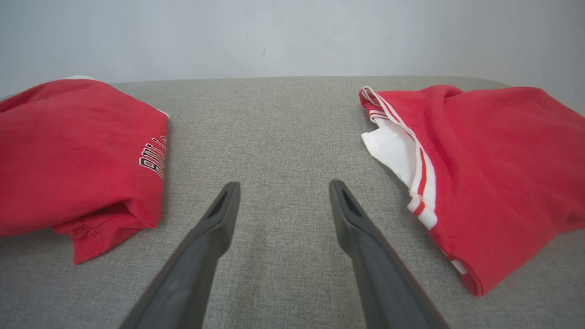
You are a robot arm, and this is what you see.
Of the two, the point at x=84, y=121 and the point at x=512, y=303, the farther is the point at x=84, y=121.
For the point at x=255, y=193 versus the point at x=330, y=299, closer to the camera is the point at x=330, y=299.
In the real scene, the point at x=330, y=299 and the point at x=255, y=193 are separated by 4 in, point to point.
